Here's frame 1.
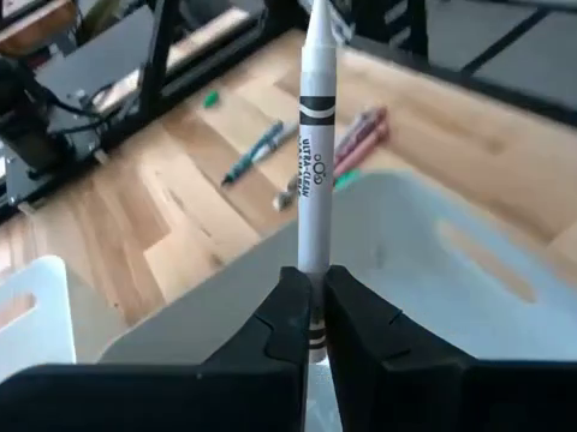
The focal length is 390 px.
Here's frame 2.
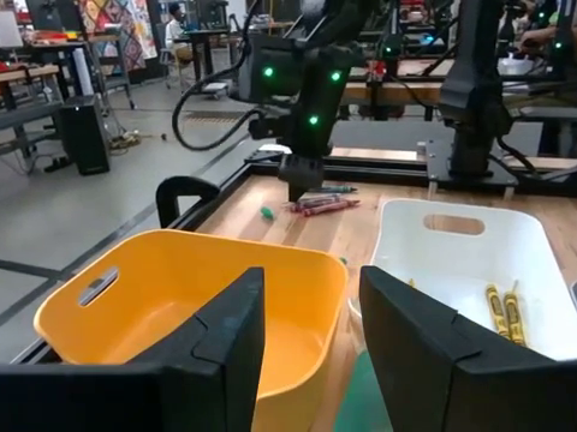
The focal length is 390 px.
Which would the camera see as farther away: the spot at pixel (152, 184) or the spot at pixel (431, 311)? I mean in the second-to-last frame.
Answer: the spot at pixel (152, 184)
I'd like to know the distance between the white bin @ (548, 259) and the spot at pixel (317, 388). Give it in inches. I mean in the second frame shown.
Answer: 8.3 in
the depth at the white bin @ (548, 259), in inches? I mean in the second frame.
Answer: 12.0 in
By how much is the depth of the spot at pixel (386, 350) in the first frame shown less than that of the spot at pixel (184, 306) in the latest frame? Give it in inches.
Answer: 12.4 in
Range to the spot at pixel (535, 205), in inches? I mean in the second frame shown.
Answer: 22.0 in
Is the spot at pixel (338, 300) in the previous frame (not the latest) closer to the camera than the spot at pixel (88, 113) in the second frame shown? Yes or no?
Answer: yes
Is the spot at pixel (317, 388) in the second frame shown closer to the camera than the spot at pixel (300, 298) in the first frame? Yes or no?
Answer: no
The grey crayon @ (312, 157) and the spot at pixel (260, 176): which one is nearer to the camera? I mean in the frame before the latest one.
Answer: the grey crayon @ (312, 157)
